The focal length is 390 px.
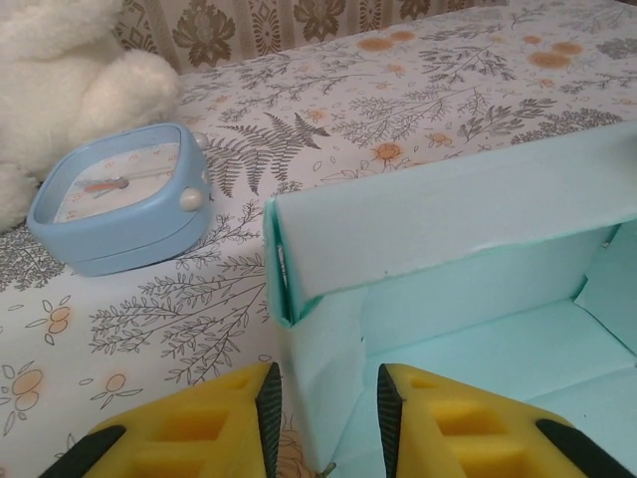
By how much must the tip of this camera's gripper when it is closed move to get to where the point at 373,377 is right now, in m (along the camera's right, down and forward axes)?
(0.022, 0.028, 0.081)

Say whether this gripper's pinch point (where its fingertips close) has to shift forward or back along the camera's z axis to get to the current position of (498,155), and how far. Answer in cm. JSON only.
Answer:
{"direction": "forward", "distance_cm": 2.3}

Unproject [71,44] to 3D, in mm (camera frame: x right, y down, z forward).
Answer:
(-152, -119, 233)

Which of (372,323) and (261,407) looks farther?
(372,323)

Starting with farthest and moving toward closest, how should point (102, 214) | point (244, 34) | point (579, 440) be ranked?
point (244, 34)
point (102, 214)
point (579, 440)

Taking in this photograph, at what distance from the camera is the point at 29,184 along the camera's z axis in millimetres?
246

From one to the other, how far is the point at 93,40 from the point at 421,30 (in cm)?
36.8

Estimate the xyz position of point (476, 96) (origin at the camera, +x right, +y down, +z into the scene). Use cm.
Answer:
(14.0, -13.0, 34.9)

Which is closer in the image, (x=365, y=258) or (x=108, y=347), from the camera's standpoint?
(x=365, y=258)

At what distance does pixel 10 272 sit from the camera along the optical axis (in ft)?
0.751

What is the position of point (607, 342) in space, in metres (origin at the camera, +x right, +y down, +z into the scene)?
(0.133, 0.048, 0.179)

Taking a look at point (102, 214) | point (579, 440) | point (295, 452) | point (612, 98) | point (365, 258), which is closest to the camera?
point (579, 440)

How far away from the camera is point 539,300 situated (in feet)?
0.618

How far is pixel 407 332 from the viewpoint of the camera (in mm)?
177

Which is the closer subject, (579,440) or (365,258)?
(579,440)

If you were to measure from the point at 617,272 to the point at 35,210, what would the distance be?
0.287 metres

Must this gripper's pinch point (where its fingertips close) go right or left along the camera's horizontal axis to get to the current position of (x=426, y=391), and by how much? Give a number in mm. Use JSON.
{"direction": "right", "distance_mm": 18}

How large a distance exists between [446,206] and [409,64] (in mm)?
348

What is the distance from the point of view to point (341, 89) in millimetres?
368

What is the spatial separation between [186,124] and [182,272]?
0.553 feet

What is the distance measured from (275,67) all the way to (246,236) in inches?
9.79

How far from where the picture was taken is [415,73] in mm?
384

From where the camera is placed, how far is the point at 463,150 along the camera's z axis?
0.957ft

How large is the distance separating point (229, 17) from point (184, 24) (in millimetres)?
50

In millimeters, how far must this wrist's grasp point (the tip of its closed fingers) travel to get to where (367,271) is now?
29

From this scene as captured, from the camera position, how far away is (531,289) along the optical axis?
18.0cm

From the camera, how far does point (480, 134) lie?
30.5cm
